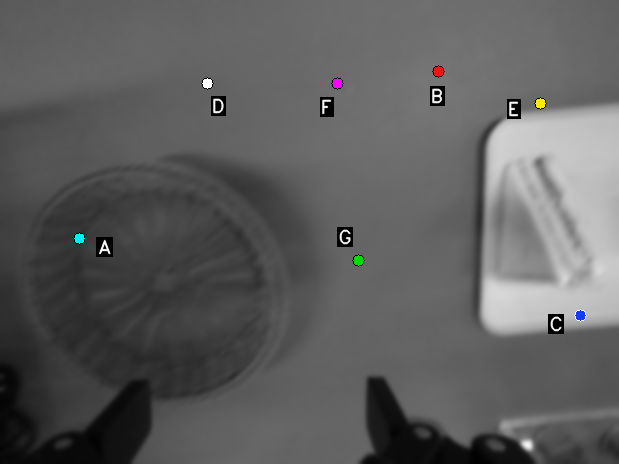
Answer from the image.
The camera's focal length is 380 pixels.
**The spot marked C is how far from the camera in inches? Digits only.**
18.6

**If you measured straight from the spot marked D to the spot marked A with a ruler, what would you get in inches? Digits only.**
9.1

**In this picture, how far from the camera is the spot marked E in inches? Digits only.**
16.0

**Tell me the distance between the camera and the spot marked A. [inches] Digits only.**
17.0

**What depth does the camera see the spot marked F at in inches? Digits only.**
15.8

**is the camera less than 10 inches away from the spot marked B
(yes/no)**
No

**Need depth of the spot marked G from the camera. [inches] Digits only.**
17.9

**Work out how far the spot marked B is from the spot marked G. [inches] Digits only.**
8.9

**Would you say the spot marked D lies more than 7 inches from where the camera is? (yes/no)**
Yes

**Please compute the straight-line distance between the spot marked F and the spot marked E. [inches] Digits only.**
8.8

